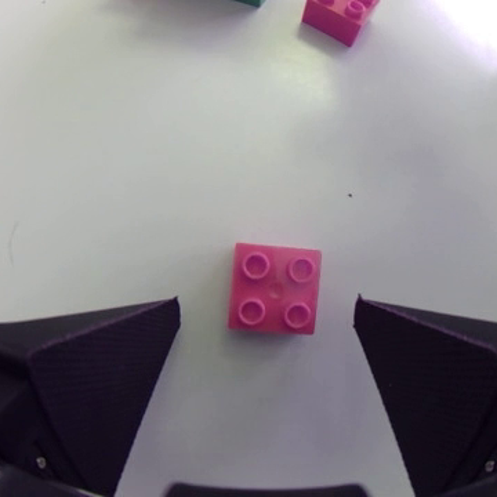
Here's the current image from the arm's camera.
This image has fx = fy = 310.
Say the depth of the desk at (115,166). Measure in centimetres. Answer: Around 12.9 centimetres
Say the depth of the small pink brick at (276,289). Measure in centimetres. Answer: Around 10.8 centimetres
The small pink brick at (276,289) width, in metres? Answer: Around 0.031 metres
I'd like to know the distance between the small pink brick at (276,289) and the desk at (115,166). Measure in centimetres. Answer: Around 8.9 centimetres
